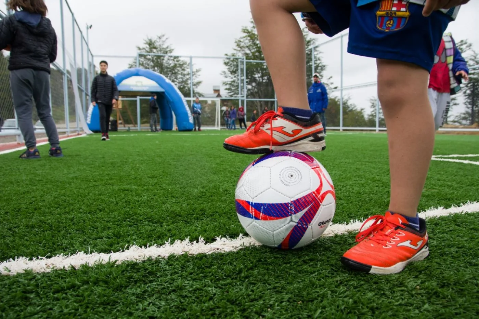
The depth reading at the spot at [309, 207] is 85.7 cm.
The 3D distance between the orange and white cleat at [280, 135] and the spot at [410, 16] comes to 35.0 cm.
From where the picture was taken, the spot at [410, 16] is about 80.3 cm away.
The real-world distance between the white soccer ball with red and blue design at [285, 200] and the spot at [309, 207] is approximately 5.2 cm.
